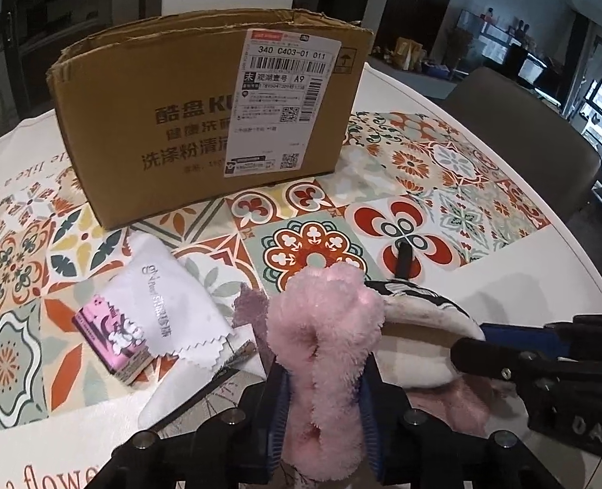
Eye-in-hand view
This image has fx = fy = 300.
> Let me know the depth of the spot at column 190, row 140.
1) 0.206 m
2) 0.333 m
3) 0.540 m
1
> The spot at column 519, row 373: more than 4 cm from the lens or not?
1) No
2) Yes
2
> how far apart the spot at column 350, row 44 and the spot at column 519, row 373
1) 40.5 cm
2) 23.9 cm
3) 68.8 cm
2
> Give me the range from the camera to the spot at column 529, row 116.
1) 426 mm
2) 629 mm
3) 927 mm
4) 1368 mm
1
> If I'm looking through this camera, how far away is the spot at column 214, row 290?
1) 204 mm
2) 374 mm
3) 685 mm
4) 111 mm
1
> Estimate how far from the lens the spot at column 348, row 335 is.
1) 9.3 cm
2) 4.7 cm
1
